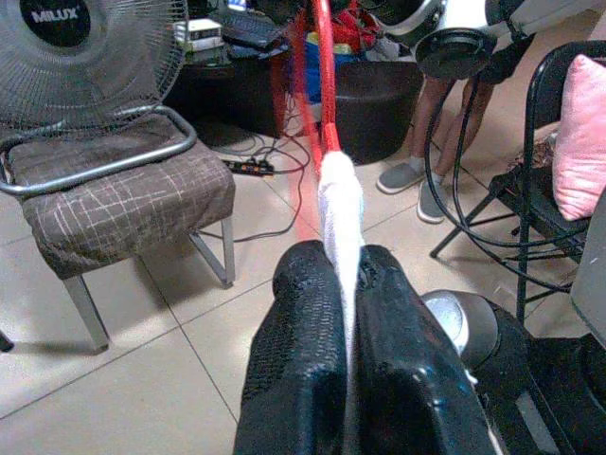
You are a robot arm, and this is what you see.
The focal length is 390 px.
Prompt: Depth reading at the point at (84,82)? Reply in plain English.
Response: The point at (84,82) is at a depth of 30.0 in.

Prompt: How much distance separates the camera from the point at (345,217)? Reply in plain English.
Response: Looking through the camera, the point at (345,217) is about 3.1 in away.

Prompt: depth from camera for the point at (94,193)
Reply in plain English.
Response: The point at (94,193) is at a depth of 29.1 in.

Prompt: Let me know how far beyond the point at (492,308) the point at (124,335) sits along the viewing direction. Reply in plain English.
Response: From the viewpoint, the point at (124,335) is farther than the point at (492,308) by approximately 25.6 in.

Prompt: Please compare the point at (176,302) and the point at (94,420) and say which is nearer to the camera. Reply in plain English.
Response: For the point at (176,302) versus the point at (94,420), closer to the camera is the point at (94,420).

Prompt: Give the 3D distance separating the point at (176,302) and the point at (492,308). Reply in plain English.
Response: Straight-line distance, the point at (176,302) to the point at (492,308): 36.5 in.

